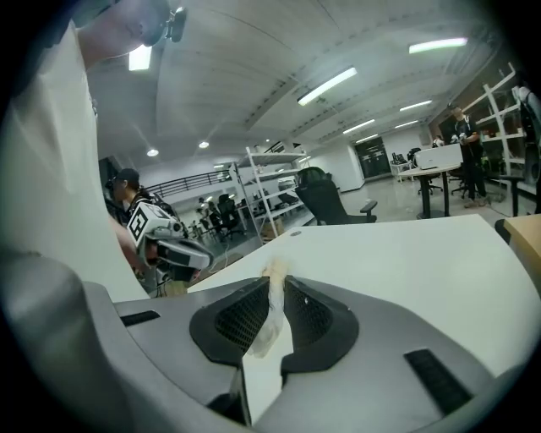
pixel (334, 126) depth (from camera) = 155.3 inches.
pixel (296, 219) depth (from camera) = 133.7 inches.
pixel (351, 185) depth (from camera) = 205.2 inches.
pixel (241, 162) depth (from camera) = 96.3 inches.
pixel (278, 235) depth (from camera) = 96.9 inches.
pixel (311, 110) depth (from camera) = 110.4 inches.
